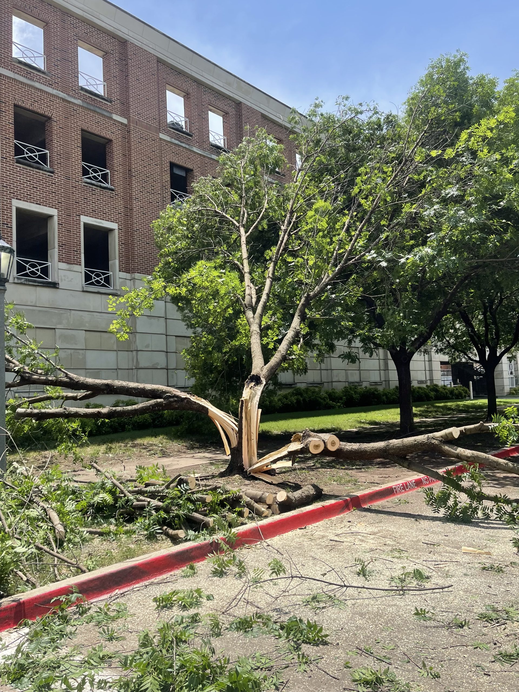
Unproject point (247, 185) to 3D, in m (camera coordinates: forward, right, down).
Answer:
(12.88, -0.29, -3.86)

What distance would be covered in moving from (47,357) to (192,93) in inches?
718

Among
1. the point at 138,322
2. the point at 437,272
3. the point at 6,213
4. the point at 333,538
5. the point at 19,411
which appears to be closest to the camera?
the point at 333,538

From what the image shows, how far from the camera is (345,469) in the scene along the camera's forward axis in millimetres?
10609

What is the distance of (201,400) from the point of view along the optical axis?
9008mm

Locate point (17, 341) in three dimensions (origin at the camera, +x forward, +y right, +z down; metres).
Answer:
(9.83, -4.43, -0.08)

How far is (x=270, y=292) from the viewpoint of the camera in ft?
38.7

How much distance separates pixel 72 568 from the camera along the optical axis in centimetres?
507

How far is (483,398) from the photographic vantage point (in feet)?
126

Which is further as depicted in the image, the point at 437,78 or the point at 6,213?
the point at 6,213

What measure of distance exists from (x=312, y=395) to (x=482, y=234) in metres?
15.7

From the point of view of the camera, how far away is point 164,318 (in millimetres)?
21266

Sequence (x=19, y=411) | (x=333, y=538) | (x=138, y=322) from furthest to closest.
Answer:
(x=138, y=322), (x=19, y=411), (x=333, y=538)

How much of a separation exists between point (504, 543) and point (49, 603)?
4.48 metres

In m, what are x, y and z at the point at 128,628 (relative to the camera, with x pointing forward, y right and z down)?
(3.86, -0.94, 2.03)

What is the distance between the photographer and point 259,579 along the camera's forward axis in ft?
15.5

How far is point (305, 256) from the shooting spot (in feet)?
36.2

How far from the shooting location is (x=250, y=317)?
10492mm

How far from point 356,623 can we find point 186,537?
8.04ft

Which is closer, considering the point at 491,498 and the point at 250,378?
the point at 491,498

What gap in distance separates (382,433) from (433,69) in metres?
9.94

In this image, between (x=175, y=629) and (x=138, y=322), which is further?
(x=138, y=322)

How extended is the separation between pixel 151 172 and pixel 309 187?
11.0 m
